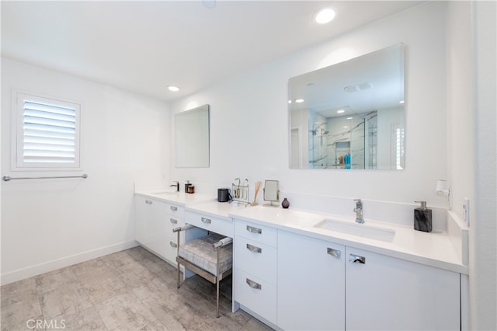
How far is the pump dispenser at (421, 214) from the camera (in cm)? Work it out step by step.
Edges: (423, 201), (422, 231)
Physical span ≈ 20.4 cm
Apparent span = √((423 - 422)² + (231 - 201)²) = 30 px
Focal length ≈ 190 px
Distance from the camera = focal length · physical span / apparent span = 190 · 20.4 / 30 = 129.2 cm
